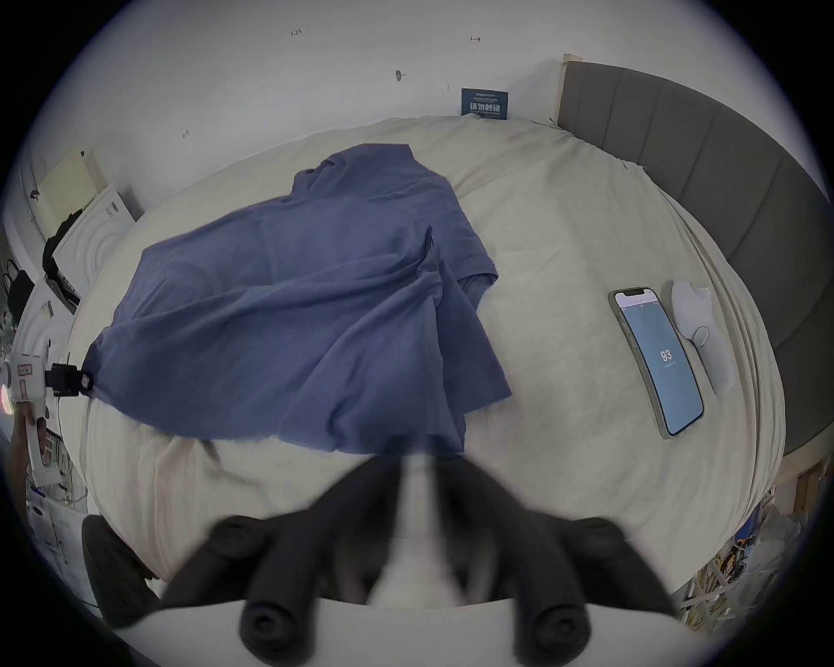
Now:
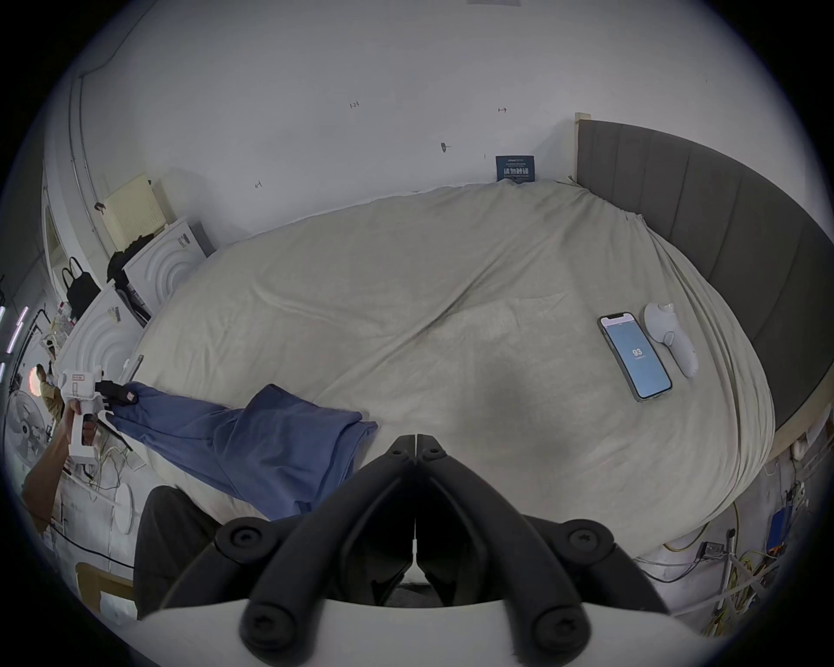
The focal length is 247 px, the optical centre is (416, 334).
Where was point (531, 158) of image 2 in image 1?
[504, 94]
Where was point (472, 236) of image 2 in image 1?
[418, 163]
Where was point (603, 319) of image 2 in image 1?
[619, 296]
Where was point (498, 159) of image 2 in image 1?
[464, 92]
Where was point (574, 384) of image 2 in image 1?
[579, 417]
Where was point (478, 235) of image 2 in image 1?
[427, 162]
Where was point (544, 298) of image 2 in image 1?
[526, 253]
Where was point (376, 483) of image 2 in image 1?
on the gripper
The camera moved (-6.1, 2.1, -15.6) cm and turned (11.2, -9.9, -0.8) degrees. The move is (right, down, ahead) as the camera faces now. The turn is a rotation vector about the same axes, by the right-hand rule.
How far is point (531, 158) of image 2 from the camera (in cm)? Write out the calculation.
Match in image 1: (504, 94)
Lens distortion: too large to triangulate
Depth by eye ≈ 84.8 cm
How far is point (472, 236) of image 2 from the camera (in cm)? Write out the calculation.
Match in image 1: (418, 163)
Lens distortion: too large to triangulate
Depth by eye ≈ 53.8 cm
